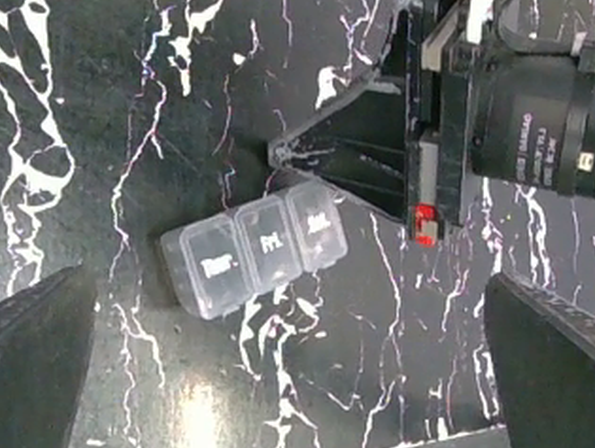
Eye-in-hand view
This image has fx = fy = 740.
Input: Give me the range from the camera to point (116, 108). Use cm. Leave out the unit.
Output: 30.7
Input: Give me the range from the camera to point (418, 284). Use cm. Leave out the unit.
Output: 42.0
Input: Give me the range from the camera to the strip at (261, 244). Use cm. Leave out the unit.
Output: 32.3
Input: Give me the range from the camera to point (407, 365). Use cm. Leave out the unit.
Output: 41.1
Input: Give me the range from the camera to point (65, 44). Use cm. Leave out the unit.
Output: 29.4
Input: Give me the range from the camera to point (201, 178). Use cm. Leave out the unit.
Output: 33.2
